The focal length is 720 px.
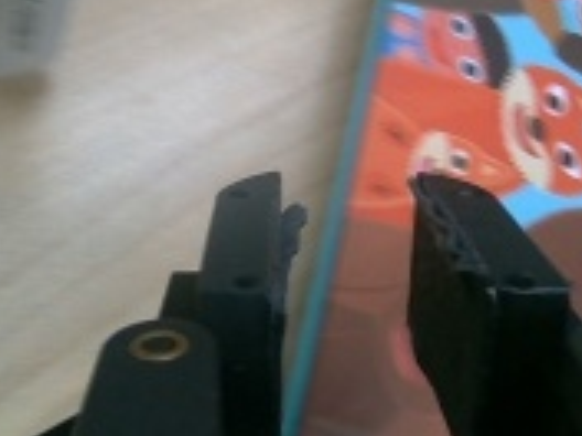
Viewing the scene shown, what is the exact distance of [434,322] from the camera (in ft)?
0.30

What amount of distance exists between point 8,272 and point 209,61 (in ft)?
0.20

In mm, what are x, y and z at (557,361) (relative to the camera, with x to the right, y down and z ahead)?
(28, 15, 76)

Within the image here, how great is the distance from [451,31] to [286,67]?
36 mm

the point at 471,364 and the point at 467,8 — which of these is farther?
the point at 467,8

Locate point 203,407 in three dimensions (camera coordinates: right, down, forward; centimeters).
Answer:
(-0.8, 1.7, 6.4)

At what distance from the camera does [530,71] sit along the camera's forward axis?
0.516 feet

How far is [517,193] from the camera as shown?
146 millimetres

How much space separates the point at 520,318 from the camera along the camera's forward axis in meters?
0.07

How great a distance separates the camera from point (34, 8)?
11.0 cm

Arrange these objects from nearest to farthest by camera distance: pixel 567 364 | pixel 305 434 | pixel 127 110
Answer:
1. pixel 567 364
2. pixel 305 434
3. pixel 127 110

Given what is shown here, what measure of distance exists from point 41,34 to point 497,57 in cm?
9.3

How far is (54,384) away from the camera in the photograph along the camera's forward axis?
12.2 centimetres

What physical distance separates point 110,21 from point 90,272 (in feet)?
0.17

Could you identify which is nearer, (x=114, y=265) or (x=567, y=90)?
(x=114, y=265)

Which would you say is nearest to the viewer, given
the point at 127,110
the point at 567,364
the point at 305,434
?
the point at 567,364

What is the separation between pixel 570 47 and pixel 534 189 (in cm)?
3.9

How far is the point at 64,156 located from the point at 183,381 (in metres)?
0.08

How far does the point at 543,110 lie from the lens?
155 mm

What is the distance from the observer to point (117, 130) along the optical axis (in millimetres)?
139

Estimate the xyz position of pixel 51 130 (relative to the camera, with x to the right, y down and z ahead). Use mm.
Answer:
(-45, -16, 134)

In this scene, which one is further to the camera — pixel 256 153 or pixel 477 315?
pixel 256 153

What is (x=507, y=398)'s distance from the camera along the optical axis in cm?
7.8
